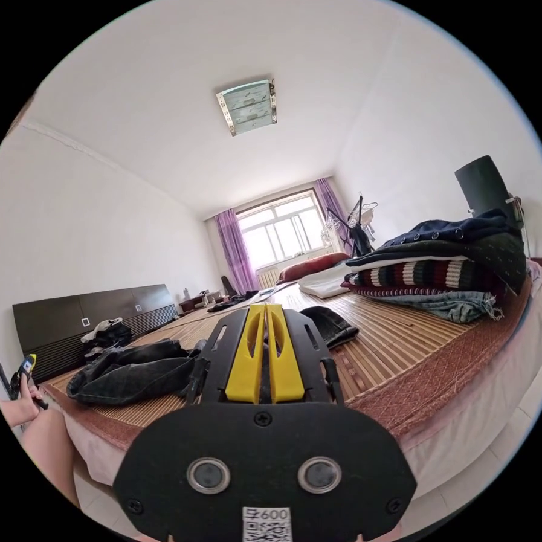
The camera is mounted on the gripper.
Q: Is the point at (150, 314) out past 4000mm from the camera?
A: no
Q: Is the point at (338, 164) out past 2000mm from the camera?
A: yes
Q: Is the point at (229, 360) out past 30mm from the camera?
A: yes
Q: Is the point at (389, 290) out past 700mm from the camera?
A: no
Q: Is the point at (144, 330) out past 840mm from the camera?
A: yes
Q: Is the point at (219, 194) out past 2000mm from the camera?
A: yes
